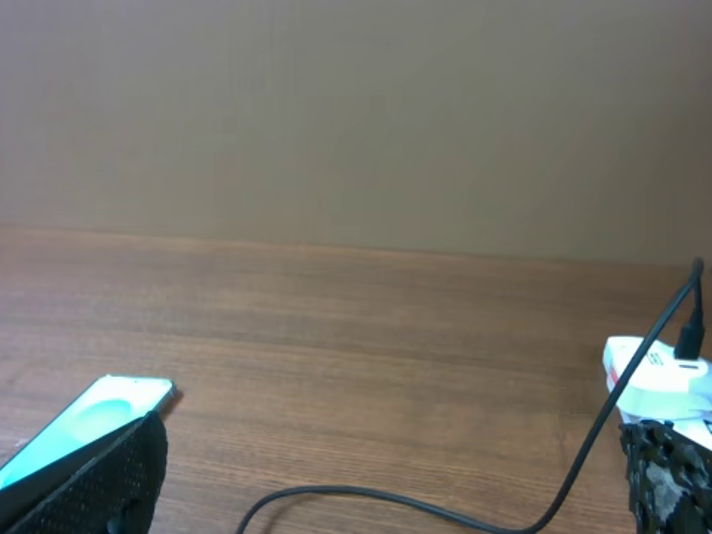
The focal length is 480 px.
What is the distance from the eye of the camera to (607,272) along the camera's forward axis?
22.50 inches

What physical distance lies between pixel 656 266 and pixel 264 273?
49.3cm

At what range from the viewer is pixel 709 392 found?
0.30 metres

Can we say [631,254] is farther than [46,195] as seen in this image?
No

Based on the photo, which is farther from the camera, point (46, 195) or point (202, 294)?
point (46, 195)

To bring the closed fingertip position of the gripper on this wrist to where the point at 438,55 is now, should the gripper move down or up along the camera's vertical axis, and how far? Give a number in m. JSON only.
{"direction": "up", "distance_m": 0.274}

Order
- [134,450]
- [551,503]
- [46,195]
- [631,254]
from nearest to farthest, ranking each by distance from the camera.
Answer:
1. [134,450]
2. [551,503]
3. [631,254]
4. [46,195]

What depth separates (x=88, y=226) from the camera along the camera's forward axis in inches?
29.28

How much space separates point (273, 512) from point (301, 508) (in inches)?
0.66

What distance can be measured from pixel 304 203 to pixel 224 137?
0.433 ft

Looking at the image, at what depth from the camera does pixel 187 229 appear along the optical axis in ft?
2.32

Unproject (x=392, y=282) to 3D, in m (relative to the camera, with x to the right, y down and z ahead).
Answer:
(0.044, 0.018, 0.565)

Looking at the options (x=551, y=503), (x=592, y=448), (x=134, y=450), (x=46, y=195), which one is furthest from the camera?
(x=46, y=195)

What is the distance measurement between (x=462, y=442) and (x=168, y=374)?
25.2cm

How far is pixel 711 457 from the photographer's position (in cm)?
7.0

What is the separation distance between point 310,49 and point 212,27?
0.12 m

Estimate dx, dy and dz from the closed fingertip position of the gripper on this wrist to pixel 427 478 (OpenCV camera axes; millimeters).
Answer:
(39, 103, 215)

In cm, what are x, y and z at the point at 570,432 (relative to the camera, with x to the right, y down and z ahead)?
(15.7, 12.1, 33.9)

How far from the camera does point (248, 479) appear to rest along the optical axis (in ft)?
1.04

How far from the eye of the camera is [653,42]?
1.586 ft

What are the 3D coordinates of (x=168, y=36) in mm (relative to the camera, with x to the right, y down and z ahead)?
(-224, -278, 597)

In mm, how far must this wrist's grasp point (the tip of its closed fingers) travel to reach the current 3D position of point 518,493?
248

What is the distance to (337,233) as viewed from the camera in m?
0.66

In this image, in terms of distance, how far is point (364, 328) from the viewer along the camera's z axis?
477 mm

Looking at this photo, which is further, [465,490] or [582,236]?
[582,236]

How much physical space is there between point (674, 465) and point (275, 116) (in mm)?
598

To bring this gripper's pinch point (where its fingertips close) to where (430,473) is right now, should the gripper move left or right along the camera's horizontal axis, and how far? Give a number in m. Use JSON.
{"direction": "right", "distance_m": 0.041}
